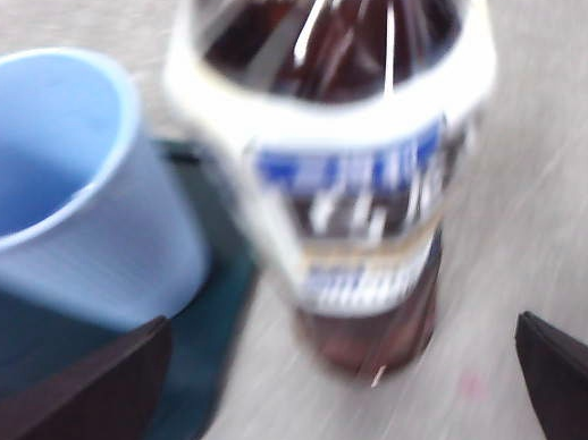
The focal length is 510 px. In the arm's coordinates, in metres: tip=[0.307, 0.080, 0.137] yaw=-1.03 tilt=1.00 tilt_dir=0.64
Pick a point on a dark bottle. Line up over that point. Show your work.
Dark bottle: at (346, 154)
Where the gripper would land: (384, 435)
Error right in the picture ≈ 0.007 m (as if seen from straight overhead; perspective puts the point's pixel left of the landing spot)
Error up in the picture ≈ 0.008 m
Picture right, in the arm's axes = (cos(yaw), sin(yaw)) = (cos(-1.03), sin(-1.03)) = (0.515, -0.857)
Picture up, in the arm's axes = (-sin(yaw), cos(yaw)) = (0.857, 0.515)
Move = error right * picture right + error up * picture up = 0.007 * (0.515, -0.857) + 0.008 * (0.857, 0.515) = (0.010, -0.002) m
Target = tip + move = (0.307, 0.080) + (0.010, -0.002) = (0.317, 0.078) m
Length of the move = sqrt(0.010^2 + (-0.002)^2) = 0.010 m
Already lined up (within 0.02 m)? 0.010 < 0.02, so yes
